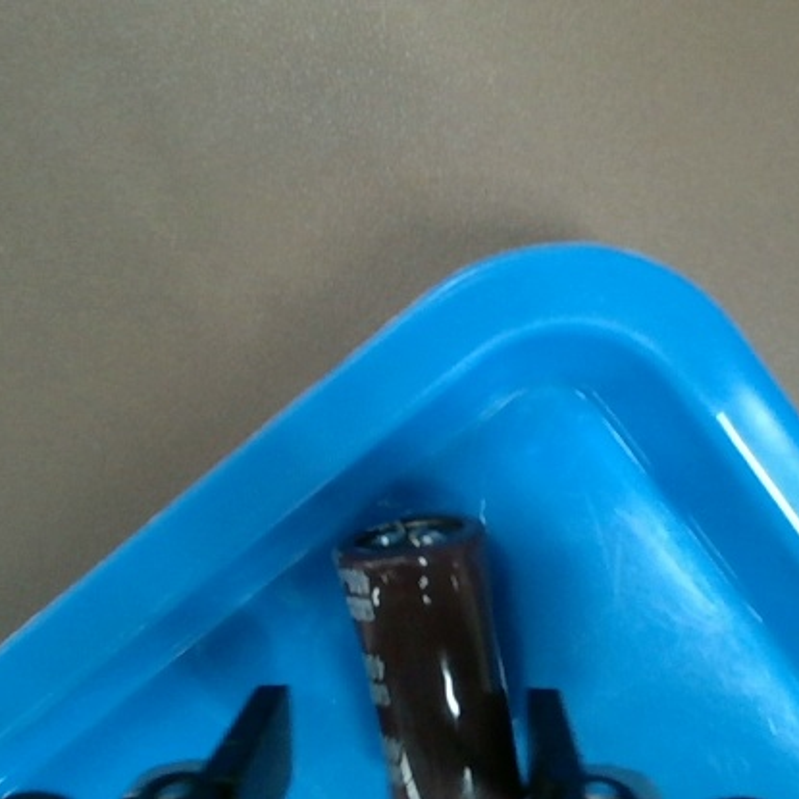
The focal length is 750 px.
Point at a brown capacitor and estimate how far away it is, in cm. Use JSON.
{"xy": [432, 674], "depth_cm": 13.3}
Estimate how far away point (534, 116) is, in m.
0.146
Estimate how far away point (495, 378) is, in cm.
13.6
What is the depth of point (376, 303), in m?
0.153
